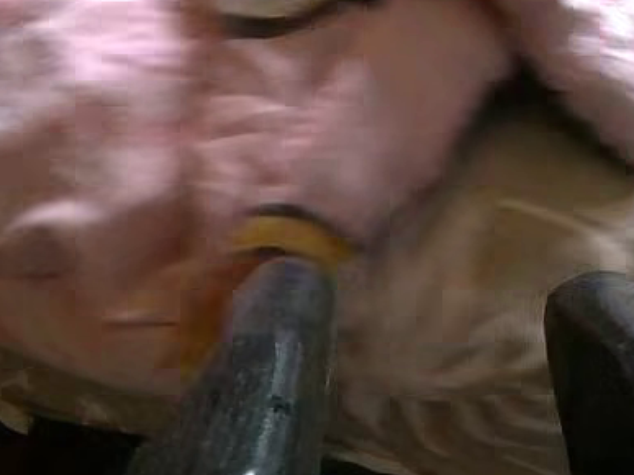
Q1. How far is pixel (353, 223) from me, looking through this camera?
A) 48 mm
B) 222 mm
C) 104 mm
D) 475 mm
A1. B

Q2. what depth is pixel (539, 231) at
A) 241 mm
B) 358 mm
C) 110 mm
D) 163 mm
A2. A

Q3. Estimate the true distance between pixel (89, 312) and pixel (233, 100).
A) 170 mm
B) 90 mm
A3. B

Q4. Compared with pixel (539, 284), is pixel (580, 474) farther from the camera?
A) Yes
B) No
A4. B

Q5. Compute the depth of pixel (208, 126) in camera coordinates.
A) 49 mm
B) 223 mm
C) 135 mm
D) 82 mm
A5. B

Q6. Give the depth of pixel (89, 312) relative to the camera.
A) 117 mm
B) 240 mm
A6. B

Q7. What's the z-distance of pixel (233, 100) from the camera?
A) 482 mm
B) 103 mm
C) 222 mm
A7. C

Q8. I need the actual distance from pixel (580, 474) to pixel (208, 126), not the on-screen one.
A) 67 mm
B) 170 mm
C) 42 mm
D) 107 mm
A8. B

